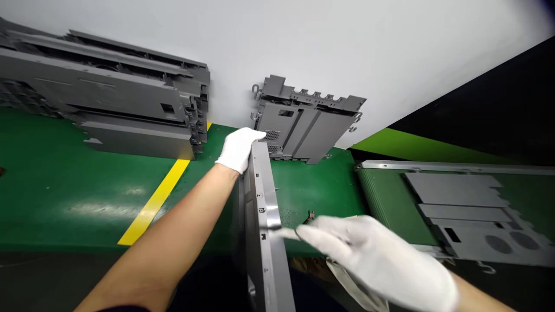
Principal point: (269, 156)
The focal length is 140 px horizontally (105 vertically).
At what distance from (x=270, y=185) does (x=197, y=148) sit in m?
0.521

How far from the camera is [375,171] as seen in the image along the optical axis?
71.0 cm

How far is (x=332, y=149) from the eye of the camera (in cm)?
92.4

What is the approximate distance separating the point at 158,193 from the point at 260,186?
1.643 feet

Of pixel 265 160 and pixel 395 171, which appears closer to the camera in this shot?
pixel 265 160

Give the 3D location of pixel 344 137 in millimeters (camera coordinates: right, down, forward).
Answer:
(484, -162, 886)

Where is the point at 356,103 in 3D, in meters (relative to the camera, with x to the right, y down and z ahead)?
(0.337, -0.274, 0.533)

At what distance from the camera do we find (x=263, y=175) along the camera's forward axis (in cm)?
24.1

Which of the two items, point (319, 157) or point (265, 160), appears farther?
point (319, 157)

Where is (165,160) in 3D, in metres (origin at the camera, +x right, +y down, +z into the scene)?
(-0.450, 0.021, 0.598)

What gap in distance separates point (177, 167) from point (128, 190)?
0.605 ft

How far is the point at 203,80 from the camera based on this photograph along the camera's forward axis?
0.479 m

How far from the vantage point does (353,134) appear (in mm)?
848

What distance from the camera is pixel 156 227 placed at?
0.636 feet

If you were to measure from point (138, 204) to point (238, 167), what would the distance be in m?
0.480

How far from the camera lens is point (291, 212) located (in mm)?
595

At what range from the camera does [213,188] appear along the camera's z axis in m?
0.243

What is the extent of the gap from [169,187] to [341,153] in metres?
0.953

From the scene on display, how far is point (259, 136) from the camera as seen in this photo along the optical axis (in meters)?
0.293

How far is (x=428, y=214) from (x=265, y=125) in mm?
809
